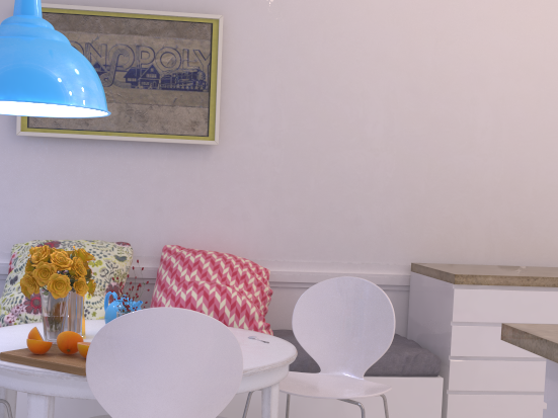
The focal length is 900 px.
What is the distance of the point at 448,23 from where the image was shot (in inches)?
184

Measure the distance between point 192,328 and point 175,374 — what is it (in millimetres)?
137

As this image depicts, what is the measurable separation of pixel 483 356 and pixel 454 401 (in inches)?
9.5

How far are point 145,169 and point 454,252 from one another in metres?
1.65

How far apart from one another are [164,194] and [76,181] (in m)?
0.44

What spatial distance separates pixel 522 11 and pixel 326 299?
6.75 feet

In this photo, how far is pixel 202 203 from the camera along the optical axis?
4.51 meters

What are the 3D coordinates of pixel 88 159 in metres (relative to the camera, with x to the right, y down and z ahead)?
(-0.94, -0.24, 4.42)

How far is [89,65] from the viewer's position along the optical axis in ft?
9.83

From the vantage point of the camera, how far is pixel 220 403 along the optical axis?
250cm

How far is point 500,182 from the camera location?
187 inches

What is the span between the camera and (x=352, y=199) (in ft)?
15.2

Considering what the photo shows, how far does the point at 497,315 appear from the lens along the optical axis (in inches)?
158

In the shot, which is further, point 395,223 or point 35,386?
point 395,223

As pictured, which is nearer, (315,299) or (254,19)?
(315,299)

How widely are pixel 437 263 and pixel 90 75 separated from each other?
233 centimetres

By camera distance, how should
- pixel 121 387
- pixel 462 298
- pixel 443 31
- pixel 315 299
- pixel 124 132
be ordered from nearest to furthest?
pixel 121 387
pixel 315 299
pixel 462 298
pixel 124 132
pixel 443 31

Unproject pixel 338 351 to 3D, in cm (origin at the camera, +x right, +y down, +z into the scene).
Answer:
(24, 58, 361)

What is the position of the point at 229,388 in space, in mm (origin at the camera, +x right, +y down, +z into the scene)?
(-140, 506, 2510)

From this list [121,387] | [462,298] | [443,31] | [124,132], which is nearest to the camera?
[121,387]

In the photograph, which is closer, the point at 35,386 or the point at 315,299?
the point at 35,386

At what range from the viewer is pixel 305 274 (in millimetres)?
4576

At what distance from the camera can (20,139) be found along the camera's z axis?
4.37 m
